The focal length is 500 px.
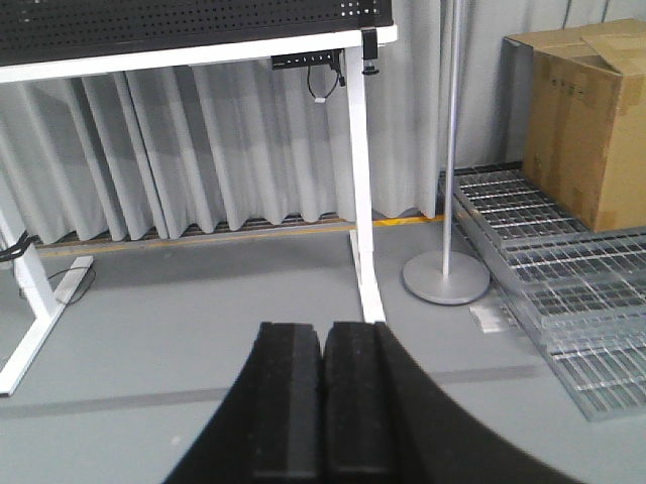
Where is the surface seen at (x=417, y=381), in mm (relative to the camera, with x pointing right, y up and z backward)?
(18, -29, -95)

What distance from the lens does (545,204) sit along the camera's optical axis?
164.3 centimetres

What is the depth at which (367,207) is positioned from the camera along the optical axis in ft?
4.88

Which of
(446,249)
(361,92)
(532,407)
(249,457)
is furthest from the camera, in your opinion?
(446,249)

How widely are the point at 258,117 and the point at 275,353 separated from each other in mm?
1773

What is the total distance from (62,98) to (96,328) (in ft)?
2.70

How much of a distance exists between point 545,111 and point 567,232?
404mm

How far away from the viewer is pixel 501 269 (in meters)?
1.51

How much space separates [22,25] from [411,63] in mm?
1197

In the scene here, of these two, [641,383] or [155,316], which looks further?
[155,316]

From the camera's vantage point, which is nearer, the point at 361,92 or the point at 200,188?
the point at 361,92

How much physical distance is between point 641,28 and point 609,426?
4.359ft

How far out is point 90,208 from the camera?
2011mm

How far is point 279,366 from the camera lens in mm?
103

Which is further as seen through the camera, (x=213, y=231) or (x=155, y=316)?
(x=213, y=231)

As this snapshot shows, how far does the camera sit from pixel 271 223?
6.680ft

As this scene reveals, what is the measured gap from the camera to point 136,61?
3.352 feet

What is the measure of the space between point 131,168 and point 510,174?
4.630 feet

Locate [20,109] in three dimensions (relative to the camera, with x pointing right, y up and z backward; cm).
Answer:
(-107.0, 42.3, -180.5)

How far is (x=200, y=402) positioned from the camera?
51.10 inches

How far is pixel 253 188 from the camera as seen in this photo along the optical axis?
199.3 cm

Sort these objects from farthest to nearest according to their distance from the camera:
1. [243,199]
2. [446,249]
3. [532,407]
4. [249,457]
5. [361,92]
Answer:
[243,199], [446,249], [361,92], [532,407], [249,457]

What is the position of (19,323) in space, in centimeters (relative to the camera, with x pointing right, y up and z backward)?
(-98.3, -31.2, -165.4)
